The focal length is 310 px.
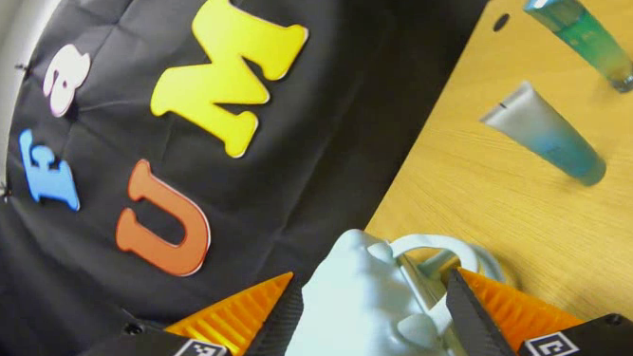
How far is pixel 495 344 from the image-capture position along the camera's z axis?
0.070 metres

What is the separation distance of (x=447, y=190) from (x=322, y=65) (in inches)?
15.38

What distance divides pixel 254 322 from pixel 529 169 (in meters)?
0.324

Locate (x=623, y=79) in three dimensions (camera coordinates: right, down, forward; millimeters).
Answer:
(272, -96, 152)

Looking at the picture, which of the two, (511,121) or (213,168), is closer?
(511,121)

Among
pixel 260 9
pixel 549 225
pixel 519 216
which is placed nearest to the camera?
pixel 549 225

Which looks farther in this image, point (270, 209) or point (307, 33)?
point (270, 209)

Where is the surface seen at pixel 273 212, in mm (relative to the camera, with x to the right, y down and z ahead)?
(-100, 90, 693)

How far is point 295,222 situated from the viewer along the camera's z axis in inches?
27.46

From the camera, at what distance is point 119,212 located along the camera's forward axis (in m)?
0.742

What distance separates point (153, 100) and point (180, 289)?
1.881 feet

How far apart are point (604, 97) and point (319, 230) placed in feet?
2.046

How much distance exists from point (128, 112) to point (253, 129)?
0.372m

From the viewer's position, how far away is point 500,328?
7.7 cm

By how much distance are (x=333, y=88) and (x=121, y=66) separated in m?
0.589

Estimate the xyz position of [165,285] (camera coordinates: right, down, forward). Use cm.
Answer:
(-45.3, 35.7, 76.3)

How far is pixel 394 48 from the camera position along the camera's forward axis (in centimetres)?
60.8

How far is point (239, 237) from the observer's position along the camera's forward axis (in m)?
0.713

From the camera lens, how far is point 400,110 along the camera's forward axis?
0.641 m

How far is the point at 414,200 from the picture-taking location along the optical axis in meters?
0.532

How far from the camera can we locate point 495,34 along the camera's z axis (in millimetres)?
492

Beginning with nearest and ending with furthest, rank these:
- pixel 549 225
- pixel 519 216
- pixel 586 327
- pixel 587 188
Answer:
1. pixel 586 327
2. pixel 587 188
3. pixel 549 225
4. pixel 519 216

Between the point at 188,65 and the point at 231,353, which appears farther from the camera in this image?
the point at 188,65
